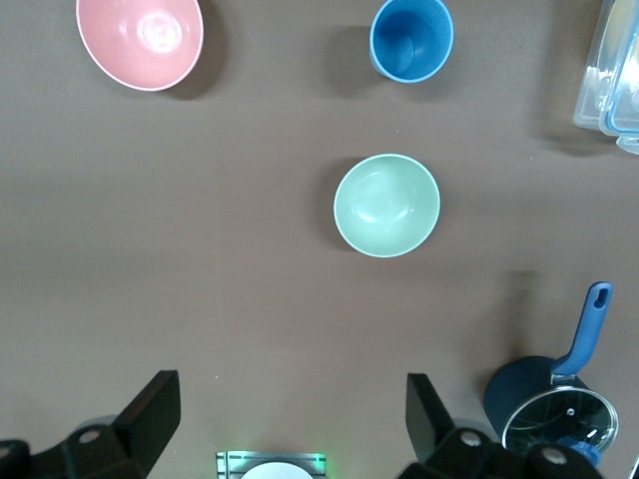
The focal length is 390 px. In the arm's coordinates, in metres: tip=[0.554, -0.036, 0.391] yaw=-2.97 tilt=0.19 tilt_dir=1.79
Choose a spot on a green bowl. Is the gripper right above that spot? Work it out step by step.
Green bowl: at (386, 199)
Going straight down, the gripper lands at: (308, 199)
Error right in the picture: about 0.109 m
Error up in the picture: about 0.001 m
Picture right, in the arm's axes = (cos(yaw), sin(yaw)) = (cos(-2.97), sin(-2.97)) = (-0.985, -0.171)
Picture up, in the arm's axes = (-sin(yaw), cos(yaw)) = (0.171, -0.985)
Move = error right * picture right + error up * picture up = 0.109 * (-0.985, -0.171) + 0.001 * (0.171, -0.985) = (-0.107, -0.020) m
New position = tip + move = (0.554, -0.036) + (-0.107, -0.020) = (0.447, -0.056) m
Distance to move = sqrt((-0.107)^2 + (-0.020)^2) = 0.109 m
Lined up (within 0.02 m)? 0.109 >= 0.02, so no
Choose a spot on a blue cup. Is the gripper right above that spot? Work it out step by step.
Blue cup: at (411, 30)
Going straight down, the gripper lands at: (308, 199)
Error right in the picture: about 0.127 m
Error up in the picture: about 0.209 m
Picture right, in the arm's axes = (cos(yaw), sin(yaw)) = (cos(-2.97), sin(-2.97)) = (-0.985, -0.171)
Picture up, in the arm's axes = (-sin(yaw), cos(yaw)) = (0.171, -0.985)
Move = error right * picture right + error up * picture up = 0.127 * (-0.985, -0.171) + 0.209 * (0.171, -0.985) = (-0.089, -0.228) m
New position = tip + move = (0.554, -0.036) + (-0.089, -0.228) = (0.465, -0.264) m
Distance to move = sqrt((-0.089)^2 + (-0.228)^2) = 0.245 m
Lined up (within 0.02 m)? 0.245 >= 0.02, so no
